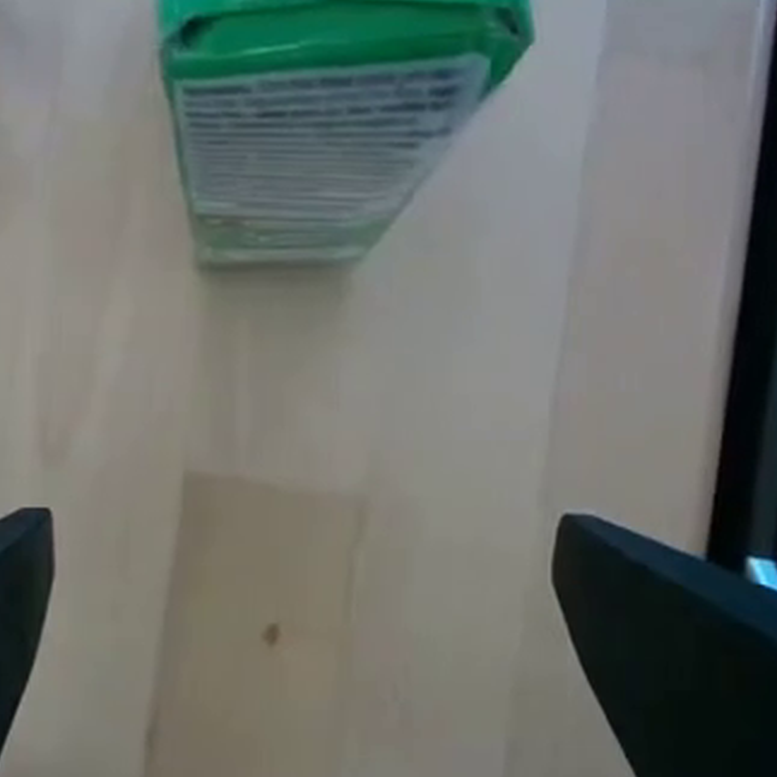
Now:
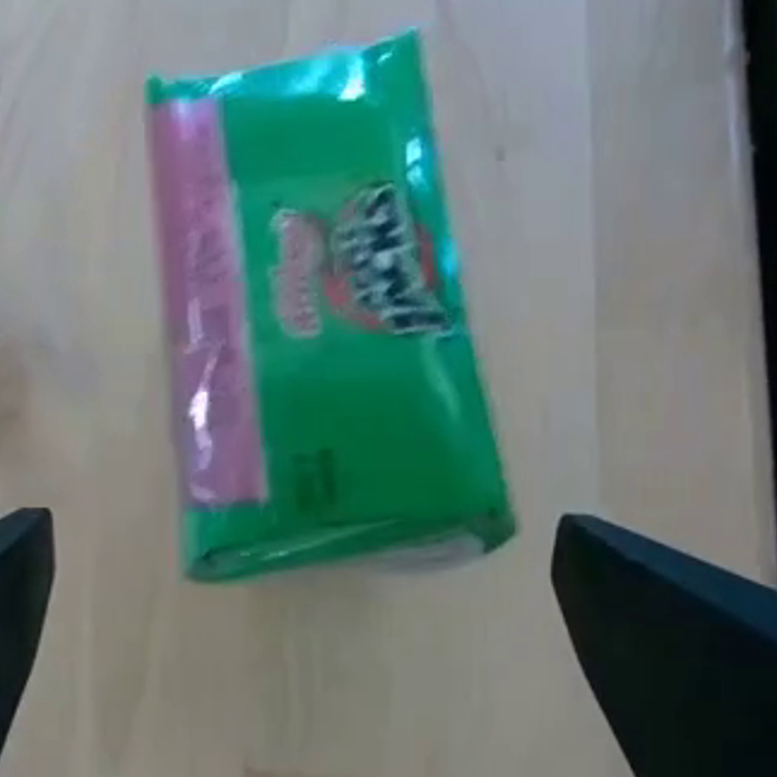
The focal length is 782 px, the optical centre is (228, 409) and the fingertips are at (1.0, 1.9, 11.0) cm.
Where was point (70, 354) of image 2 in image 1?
[34, 23]
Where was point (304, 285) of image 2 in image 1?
out of view
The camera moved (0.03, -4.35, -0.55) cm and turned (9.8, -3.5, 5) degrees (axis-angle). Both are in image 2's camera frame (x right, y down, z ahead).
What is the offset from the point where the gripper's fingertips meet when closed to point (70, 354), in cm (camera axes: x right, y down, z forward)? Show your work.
Match in image 1: (34, 23)
Lens distortion: small
Corrected for the turn = (34, 23) rotated by (-9.8, 3.5, -5) degrees = (70, 196)
Disparity in y = 196 − 354 = -158 px
Pixels from centre = 196 − 409 = -213 px
Depth = (focal length × move down − pixels from centre × move ahead) ÷ disparity = (782 × (-4.35) − (-213) × (-0.55)) ÷ (-158) = (-3401.7 − 117.15) ÷ (-158) = -3518.85 ÷ (-158) = 22.3 cm
Right of the camera = (x − centre x) × depth ÷ focal length = (70 − 228) × 22.3 ÷ 782 = -4.5 cm
Down from the camera = (y − centre y) × depth ÷ focal length = (354 − 409) × 22.3 ÷ 782 = -1.6 cm
From the fingertips = (right, down, depth) − fingertips = (-4.5, -1.6, 22.3) − (1.0, 1.9, 11.0) = (-5.5, -3.5, 11.3) cm
Between the fingers? no
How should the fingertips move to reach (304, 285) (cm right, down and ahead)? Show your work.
Match in image 1: out of view, so can't triangulate
Estimated depth ≈ 9.6 cm
Right of the camera = (x − centre x) × depth ÷ focal length = (304 − 228) × 9.6 ÷ 782 = 0.9 cm
Down from the camera = (y − centre y) × depth ÷ focal length = (285 − 409) × 9.6 ÷ 782 = -1.5 cm
From the fingertips = (right, down, depth) − fingertips = (0.9, -1.5, 9.6) − (1.0, 1.9, 11.0) = (-0.1, -3.4, -1.4) cm
Between the fingers? no
